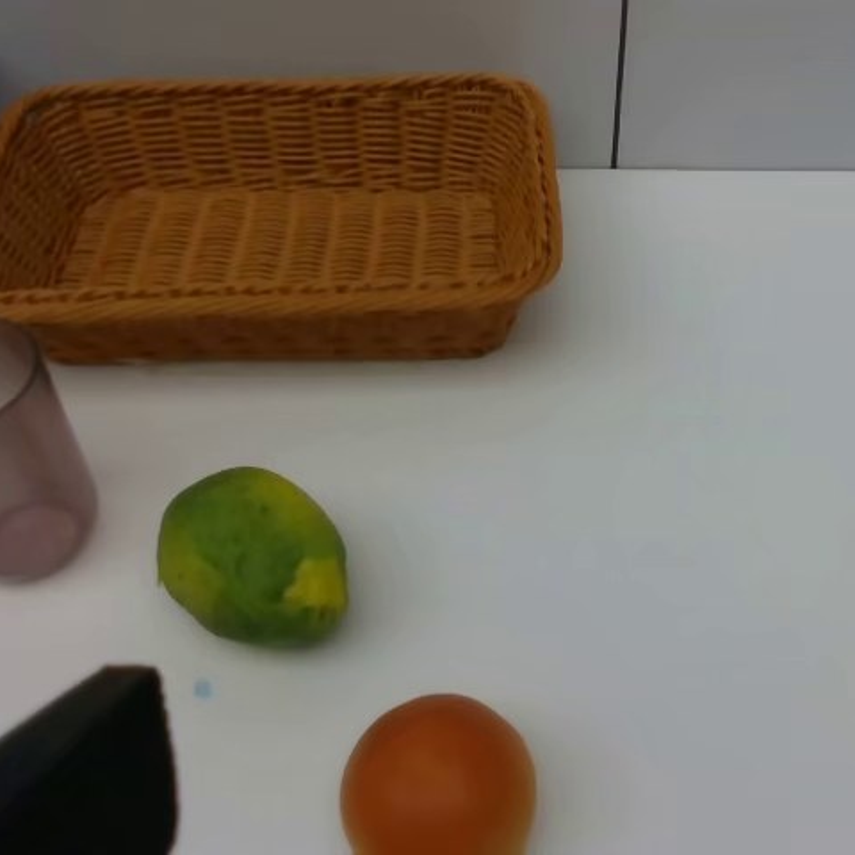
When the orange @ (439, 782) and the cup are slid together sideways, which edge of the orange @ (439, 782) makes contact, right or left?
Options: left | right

left

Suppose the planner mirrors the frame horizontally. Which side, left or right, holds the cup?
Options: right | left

right

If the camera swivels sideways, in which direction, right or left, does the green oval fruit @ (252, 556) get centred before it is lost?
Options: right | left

left

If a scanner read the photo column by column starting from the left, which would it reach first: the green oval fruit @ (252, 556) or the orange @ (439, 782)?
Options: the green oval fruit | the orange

the green oval fruit

